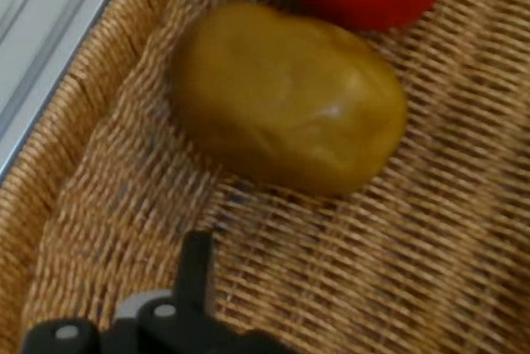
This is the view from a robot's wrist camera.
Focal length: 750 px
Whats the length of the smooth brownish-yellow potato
About 3.5 inches
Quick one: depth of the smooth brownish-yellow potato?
About 10.3 inches
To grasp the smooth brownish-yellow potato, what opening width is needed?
About 2.5 inches
